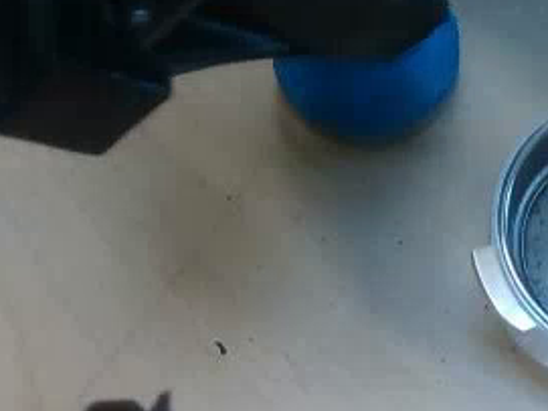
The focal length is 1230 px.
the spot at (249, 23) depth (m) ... 0.22
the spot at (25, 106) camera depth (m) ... 0.18
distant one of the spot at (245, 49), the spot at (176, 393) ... spot at (176, 393)
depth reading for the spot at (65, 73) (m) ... 0.17
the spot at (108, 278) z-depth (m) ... 0.32
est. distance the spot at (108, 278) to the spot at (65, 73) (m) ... 0.15
